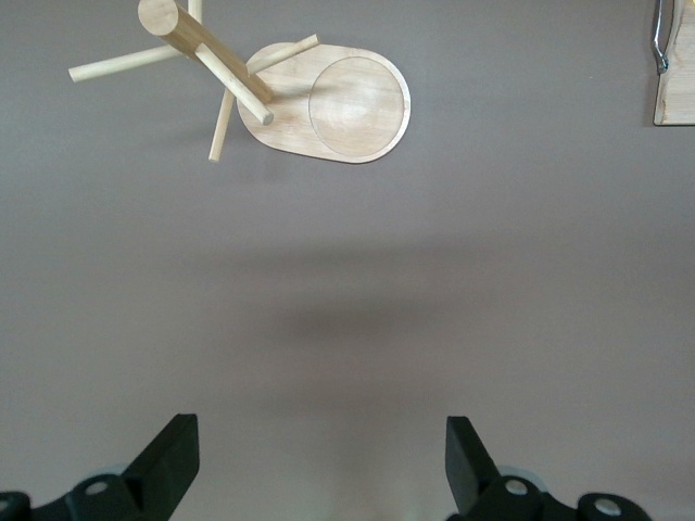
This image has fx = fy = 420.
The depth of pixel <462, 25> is 20.1 in.
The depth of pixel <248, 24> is 20.2 in.
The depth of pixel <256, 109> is 10.8 in.
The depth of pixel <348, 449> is 25.6 in.
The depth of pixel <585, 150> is 21.3 in.
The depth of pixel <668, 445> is 25.1 in.
